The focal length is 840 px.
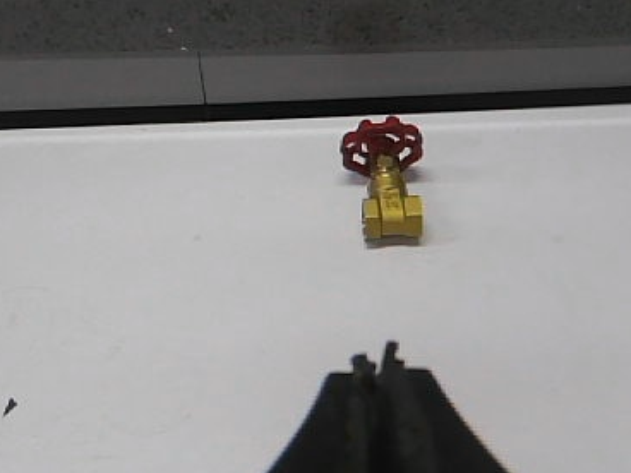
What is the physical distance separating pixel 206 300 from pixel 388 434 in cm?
36.6

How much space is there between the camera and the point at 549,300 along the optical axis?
1.496 feet

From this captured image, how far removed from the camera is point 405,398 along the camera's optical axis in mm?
107

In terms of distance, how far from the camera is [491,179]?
53.5 cm

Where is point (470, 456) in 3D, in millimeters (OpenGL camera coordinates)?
(17, -24, -92)

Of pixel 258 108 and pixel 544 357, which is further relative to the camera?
pixel 258 108

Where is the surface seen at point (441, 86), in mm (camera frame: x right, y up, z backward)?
(89, 106, -588)

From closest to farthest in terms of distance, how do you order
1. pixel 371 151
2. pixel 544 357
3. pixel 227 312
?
pixel 544 357
pixel 227 312
pixel 371 151

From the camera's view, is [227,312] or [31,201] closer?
[227,312]

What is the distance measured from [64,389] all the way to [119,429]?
39mm

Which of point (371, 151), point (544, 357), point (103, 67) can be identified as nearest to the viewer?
point (544, 357)

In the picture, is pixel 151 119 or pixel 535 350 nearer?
pixel 535 350

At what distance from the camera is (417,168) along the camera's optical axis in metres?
0.545

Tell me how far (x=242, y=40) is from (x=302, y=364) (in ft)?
0.746

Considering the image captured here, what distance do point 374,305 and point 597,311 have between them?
0.121m

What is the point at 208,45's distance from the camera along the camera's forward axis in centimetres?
54.8

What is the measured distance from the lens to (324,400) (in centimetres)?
11.2

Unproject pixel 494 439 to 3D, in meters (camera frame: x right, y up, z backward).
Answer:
(0.084, -0.096, -0.393)

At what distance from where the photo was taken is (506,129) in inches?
22.62

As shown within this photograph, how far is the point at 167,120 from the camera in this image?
1.956 feet

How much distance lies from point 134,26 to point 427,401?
476mm

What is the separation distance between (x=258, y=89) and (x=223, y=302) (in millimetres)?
184

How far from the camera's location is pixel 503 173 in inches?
21.20
